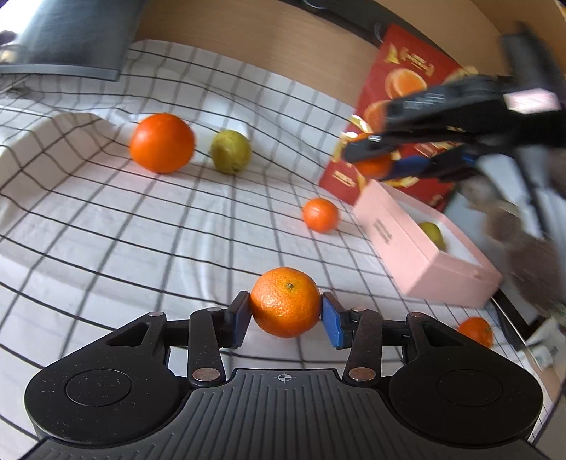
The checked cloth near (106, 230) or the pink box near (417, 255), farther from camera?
The pink box
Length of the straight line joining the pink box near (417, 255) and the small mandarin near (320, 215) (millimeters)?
122 millimeters
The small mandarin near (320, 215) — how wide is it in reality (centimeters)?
4.8 centimeters
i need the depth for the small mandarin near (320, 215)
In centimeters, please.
30.3 centimeters
